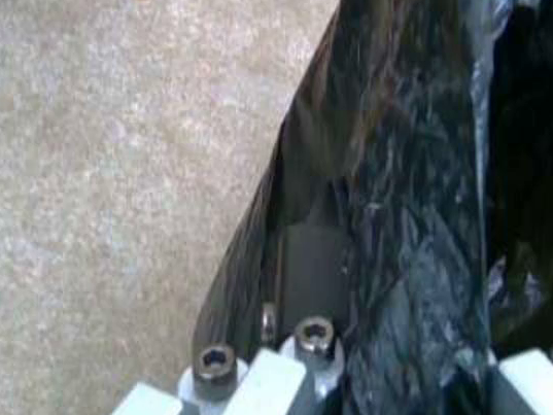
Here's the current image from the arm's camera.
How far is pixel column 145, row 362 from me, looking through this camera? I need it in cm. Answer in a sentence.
Pixel column 145, row 362 sits 41.4cm from the camera.
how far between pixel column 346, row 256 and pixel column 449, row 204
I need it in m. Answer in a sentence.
The distance separating pixel column 346, row 256 and pixel column 449, row 204 is roughly 0.026m.
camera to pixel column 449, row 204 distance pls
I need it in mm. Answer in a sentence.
Along the camera's viewing axis, pixel column 449, row 204 is 82mm out.
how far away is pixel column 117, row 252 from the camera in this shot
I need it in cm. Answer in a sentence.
Pixel column 117, row 252 is at a depth of 44.2cm.
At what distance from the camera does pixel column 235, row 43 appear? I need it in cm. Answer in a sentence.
Measured from the camera, pixel column 235, row 43 is 60.1cm away.
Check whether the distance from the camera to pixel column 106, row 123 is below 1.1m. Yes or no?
yes
